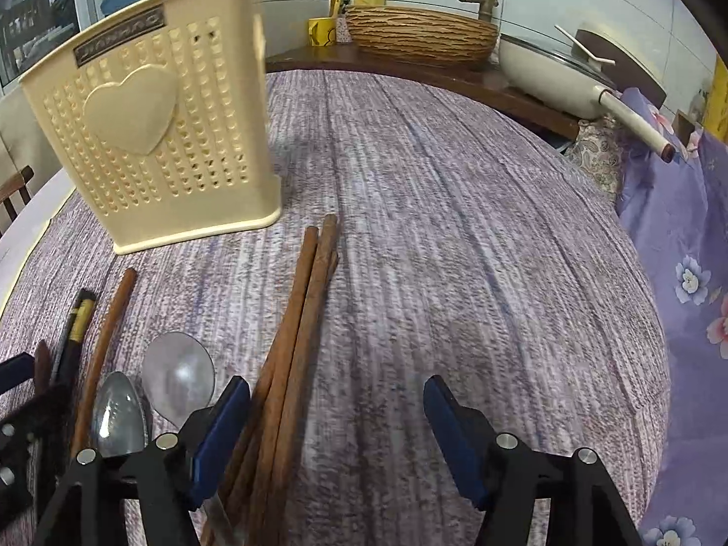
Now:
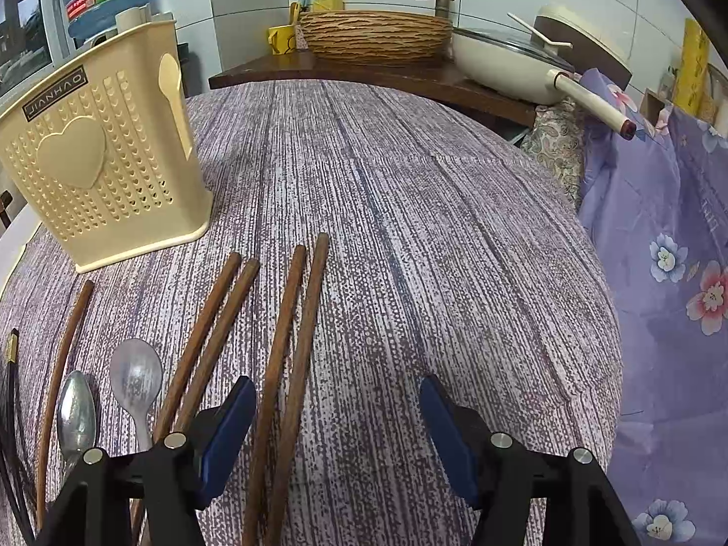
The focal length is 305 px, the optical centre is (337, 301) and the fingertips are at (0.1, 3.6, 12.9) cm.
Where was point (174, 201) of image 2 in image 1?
[250, 179]
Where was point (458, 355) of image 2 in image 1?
[551, 368]
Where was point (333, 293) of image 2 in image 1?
[434, 298]
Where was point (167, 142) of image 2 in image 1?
[252, 109]
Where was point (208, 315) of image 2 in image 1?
[291, 314]
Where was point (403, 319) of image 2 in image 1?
[504, 329]
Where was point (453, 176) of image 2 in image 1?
[524, 187]
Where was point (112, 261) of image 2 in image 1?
[160, 242]
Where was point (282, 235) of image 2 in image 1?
[371, 230]
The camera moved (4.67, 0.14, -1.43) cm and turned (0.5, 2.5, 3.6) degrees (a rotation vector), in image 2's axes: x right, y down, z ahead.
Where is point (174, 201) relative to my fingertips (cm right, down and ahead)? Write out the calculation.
In image 1: (250, 179)
Lens distortion: too large to triangulate
Estimated depth ≈ 17.3 cm
Right of the camera ≈ -10.7 cm
Down from the camera ≈ -6.6 cm
From the fingertips = (right, down, depth) − fingertips = (-10.7, -6.6, 17.3) − (0.1, 3.6, 12.9) = (-10.8, -10.2, 4.4) cm
Is that point where the fingertips would close? no
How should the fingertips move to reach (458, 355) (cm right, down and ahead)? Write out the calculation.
In image 1: (551, 368)
Lens distortion: too large to triangulate
Estimated depth ≈ 14.7 cm
Right of the camera ≈ 6.2 cm
Down from the camera ≈ 2.8 cm
From the fingertips = (right, down, depth) − fingertips = (6.2, 2.8, 14.7) − (0.1, 3.6, 12.9) = (6.1, -0.8, 1.8) cm
Is that point where the fingertips would close? no
